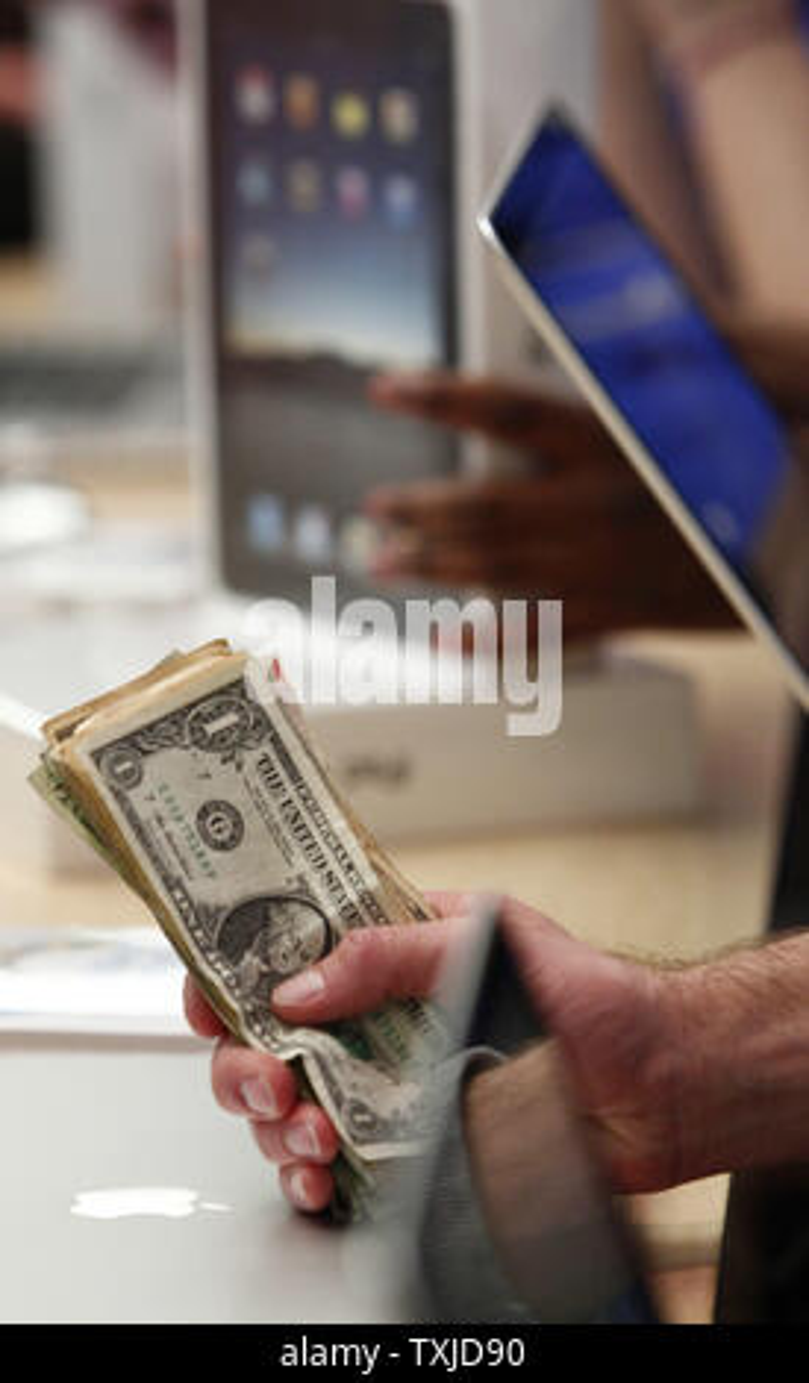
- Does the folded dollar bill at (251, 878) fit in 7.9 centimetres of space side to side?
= yes
